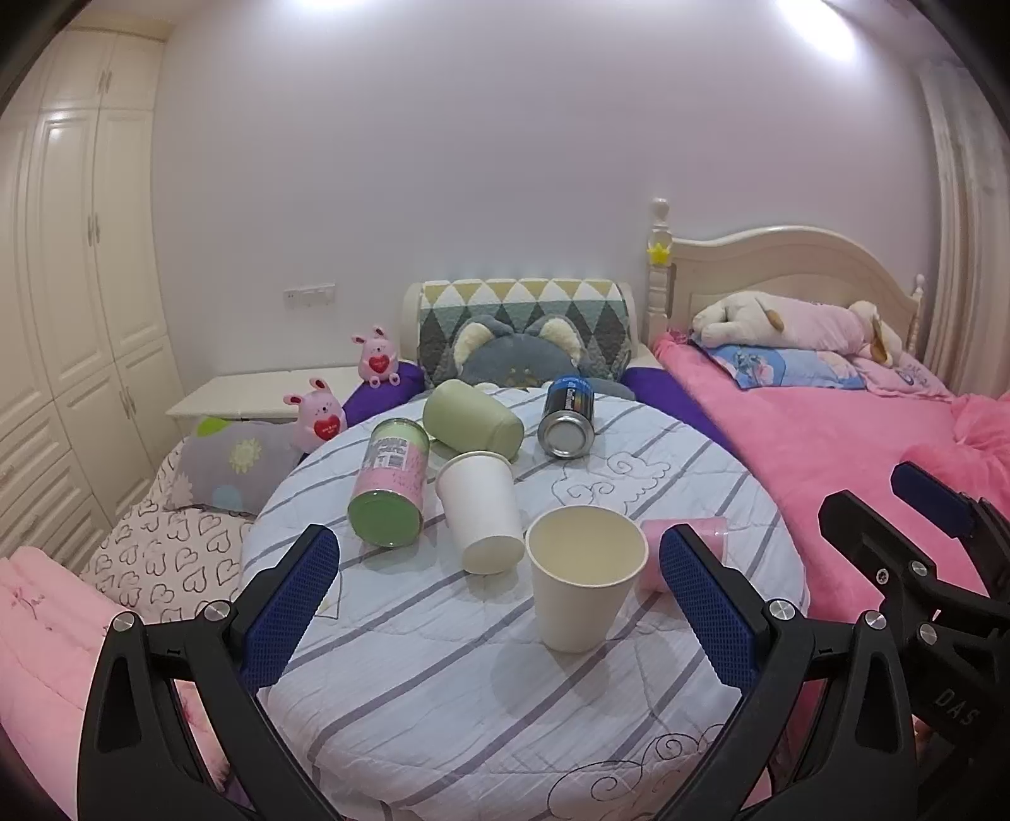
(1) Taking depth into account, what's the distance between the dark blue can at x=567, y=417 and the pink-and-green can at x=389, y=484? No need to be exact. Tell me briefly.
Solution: About 21 cm.
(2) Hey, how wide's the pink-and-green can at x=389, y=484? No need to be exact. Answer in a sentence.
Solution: It's about 6 cm across.
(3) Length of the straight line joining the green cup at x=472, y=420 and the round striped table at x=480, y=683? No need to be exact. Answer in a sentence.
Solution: My estimate is 27 cm.
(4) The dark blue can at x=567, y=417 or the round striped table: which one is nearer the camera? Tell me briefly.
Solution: The round striped table, I think.
